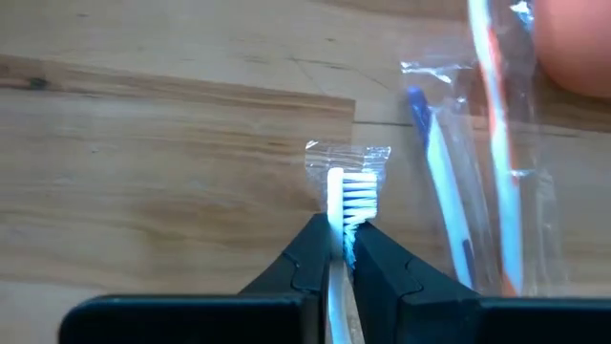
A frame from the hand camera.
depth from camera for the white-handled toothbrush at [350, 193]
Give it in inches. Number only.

3.9

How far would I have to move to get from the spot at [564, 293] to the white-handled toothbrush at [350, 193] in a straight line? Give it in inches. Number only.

5.0

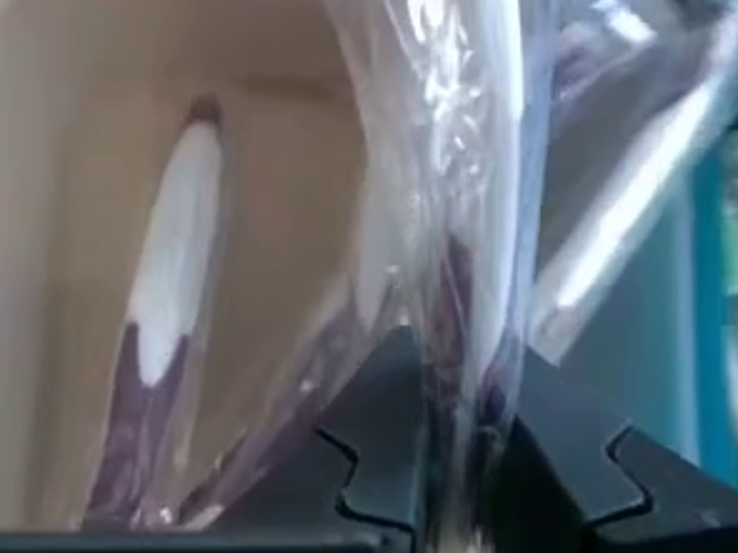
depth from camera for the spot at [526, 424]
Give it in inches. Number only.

3.0

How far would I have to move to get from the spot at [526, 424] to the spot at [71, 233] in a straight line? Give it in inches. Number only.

5.5

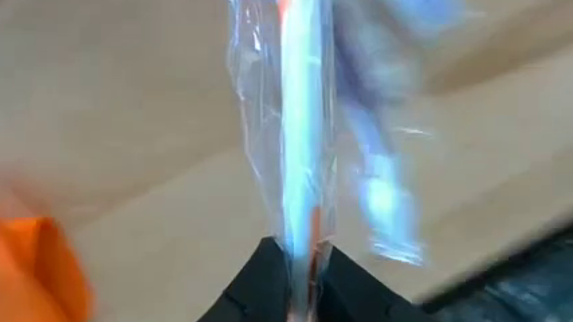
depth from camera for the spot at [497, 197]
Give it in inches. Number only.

9.0

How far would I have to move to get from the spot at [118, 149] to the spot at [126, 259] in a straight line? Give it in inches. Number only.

1.9

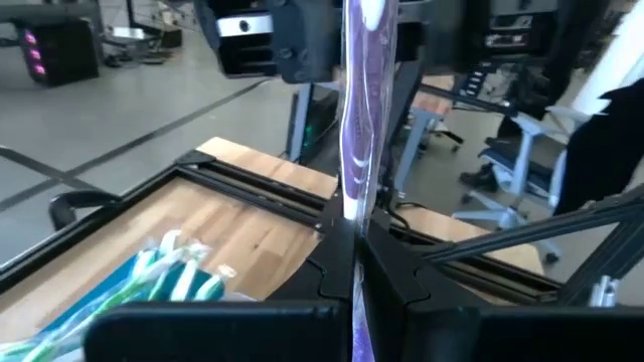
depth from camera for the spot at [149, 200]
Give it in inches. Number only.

23.1

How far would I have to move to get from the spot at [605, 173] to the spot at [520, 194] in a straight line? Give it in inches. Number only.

15.0

